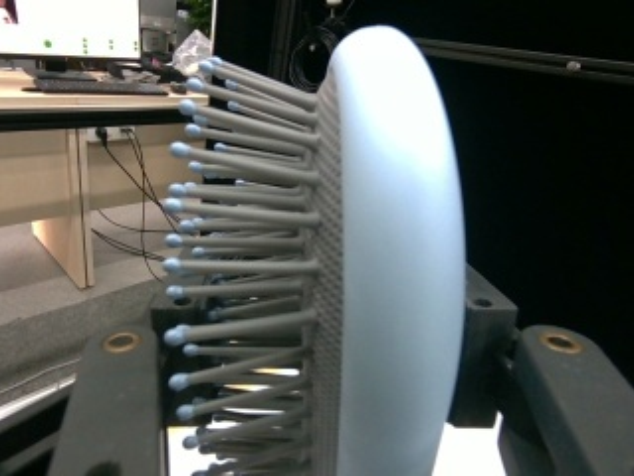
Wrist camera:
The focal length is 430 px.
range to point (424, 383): 6.3 centimetres
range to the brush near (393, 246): 6.2 centimetres
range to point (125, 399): 5.8 centimetres
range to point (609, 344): 100.6 centimetres
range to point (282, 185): 8.3 centimetres
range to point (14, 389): 117.5 centimetres
